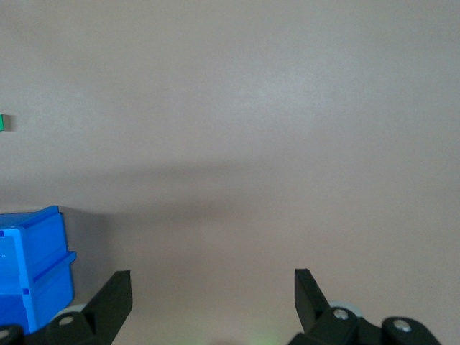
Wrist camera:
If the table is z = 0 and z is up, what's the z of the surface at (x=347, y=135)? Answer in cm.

0.0

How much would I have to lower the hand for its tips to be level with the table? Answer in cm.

45.7

